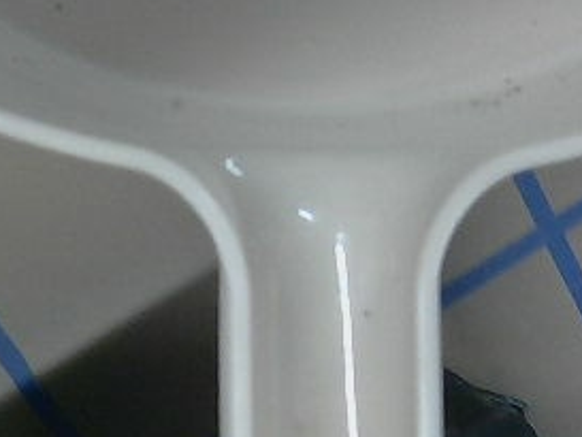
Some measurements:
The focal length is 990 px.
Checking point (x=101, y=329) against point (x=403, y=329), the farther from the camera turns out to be point (x=101, y=329).
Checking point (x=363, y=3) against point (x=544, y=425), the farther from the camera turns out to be point (x=544, y=425).
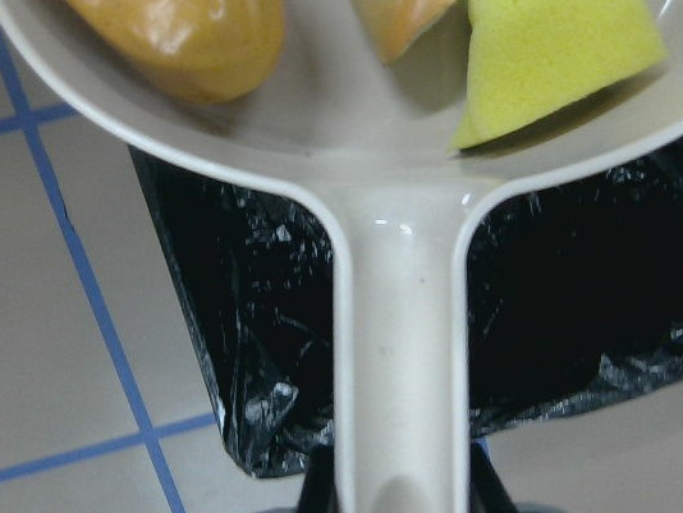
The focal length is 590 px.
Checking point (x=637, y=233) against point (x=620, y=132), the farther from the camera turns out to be point (x=637, y=233).
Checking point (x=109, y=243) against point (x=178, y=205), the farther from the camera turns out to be point (x=109, y=243).
